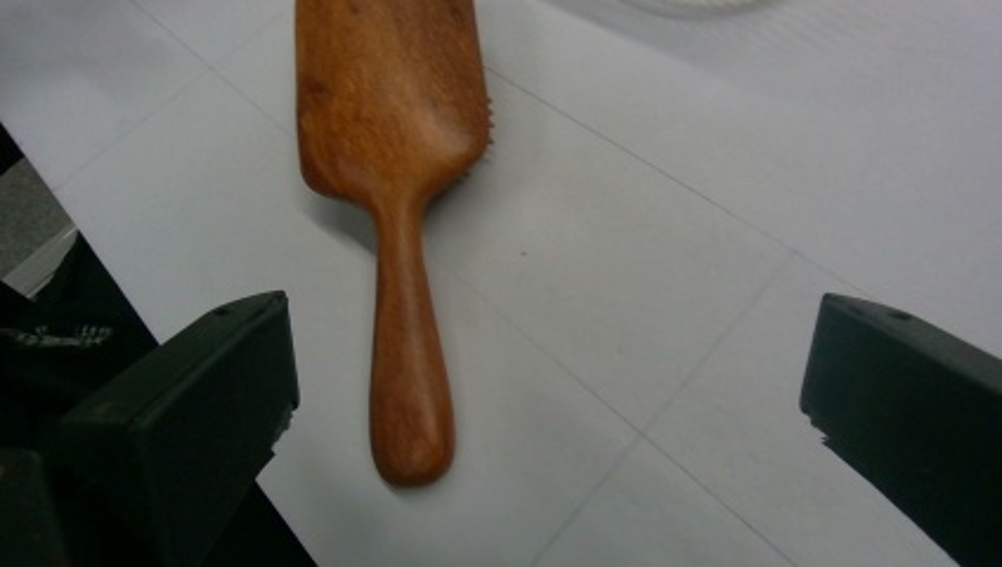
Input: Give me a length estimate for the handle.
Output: 3.9 in.
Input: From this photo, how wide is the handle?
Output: 0.9 in.
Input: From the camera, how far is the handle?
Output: 6.9 in.
